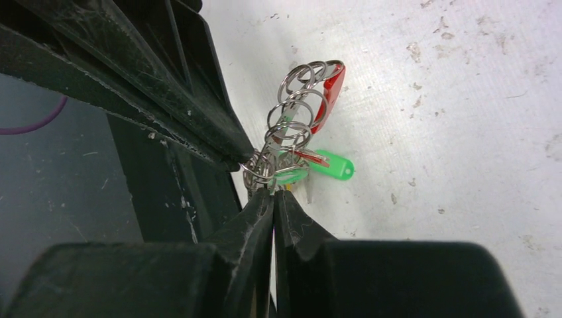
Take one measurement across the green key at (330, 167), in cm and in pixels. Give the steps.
Actual size: about 2.2 cm
Edges: (328, 175), (336, 155)
Size in the image = sqrt((336 - 328)^2 + (175 - 155)^2) = 22 px
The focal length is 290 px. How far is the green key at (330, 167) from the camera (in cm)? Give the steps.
Depth = focal length * actual size / size in the image = 290 * 2.2 / 22 = 29.0 cm
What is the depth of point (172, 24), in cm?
12.2
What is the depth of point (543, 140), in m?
0.256
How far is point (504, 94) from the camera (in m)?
0.264
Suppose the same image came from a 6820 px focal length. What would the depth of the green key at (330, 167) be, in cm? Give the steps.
Depth = focal length * actual size / size in the image = 6820 * 2.2 / 22 = 682.0 cm
